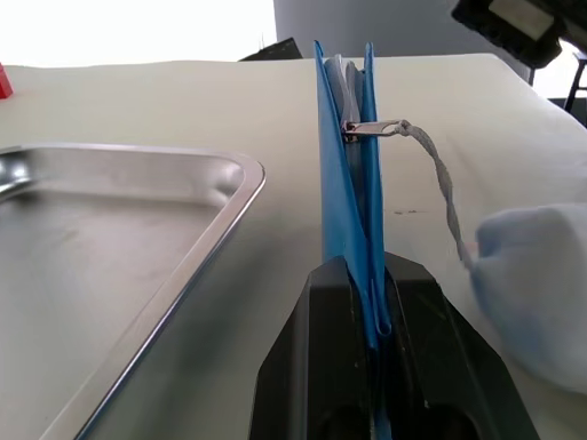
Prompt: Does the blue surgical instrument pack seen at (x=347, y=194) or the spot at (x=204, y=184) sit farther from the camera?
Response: The spot at (x=204, y=184).

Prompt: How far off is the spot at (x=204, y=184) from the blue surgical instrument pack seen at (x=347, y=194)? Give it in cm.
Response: 21.2 cm.

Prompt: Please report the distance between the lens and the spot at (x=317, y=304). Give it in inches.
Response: 2.8 in.

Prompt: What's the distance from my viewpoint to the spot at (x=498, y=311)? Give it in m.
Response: 0.150 m.

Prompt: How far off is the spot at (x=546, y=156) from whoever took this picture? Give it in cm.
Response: 31.0 cm.

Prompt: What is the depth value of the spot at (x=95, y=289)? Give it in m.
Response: 0.222 m.

